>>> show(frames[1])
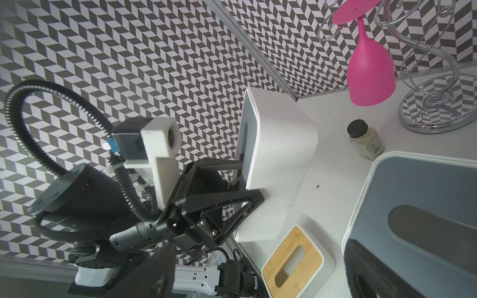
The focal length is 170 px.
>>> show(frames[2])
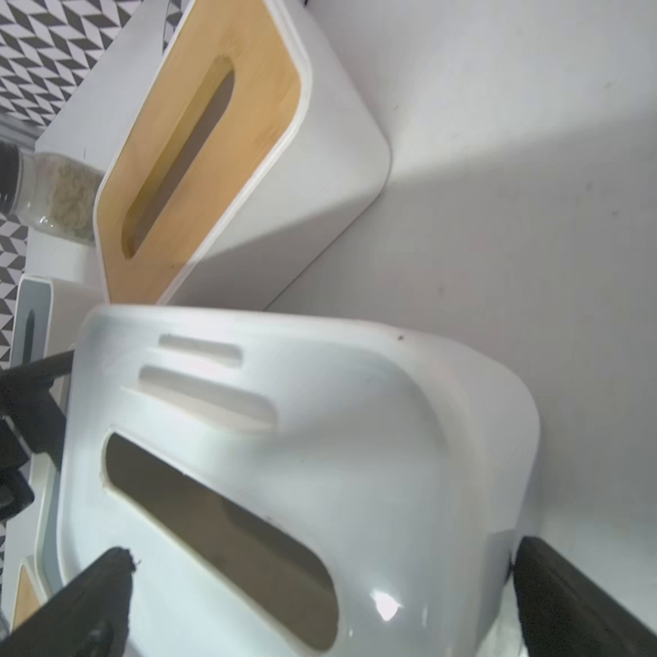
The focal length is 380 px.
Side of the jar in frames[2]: left.
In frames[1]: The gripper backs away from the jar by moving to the left.
